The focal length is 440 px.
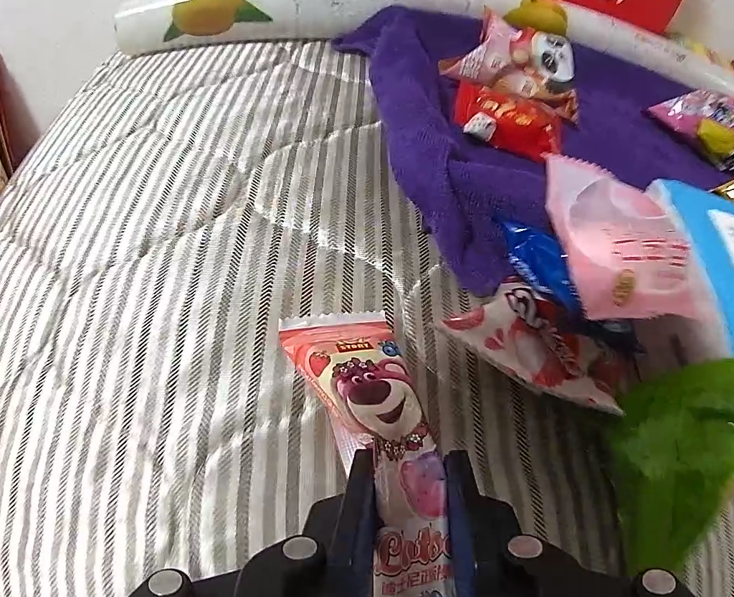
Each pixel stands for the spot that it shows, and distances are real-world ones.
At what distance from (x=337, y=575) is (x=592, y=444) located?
0.383 ft

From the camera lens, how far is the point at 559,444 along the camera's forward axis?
0.463 feet

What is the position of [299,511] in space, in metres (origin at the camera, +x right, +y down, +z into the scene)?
(-0.022, 0.065, 0.125)

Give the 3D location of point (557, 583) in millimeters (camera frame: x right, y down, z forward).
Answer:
(31, 47, 57)

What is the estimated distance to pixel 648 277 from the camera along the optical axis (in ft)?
0.39

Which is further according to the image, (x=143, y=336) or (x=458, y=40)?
(x=458, y=40)

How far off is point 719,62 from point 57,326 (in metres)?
0.66

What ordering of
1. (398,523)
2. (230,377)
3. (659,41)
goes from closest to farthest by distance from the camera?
(398,523) < (230,377) < (659,41)

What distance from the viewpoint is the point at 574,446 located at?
14.1cm

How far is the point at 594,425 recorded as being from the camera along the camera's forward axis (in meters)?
0.14

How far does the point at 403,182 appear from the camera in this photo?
16.4 cm

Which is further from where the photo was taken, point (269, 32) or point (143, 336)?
point (269, 32)

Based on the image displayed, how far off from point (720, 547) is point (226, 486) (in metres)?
0.20

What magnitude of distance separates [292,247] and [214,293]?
0.04 m

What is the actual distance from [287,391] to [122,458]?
0.07 m

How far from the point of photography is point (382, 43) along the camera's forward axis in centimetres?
22.9

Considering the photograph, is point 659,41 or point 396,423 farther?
point 659,41

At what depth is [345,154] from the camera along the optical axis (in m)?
0.22

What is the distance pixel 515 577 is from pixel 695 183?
315mm

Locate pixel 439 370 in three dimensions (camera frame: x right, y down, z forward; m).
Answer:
(0.026, 0.026, 0.157)

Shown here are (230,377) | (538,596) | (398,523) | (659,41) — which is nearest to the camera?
(538,596)

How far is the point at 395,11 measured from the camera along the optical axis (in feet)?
0.87

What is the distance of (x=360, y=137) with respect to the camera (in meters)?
0.23
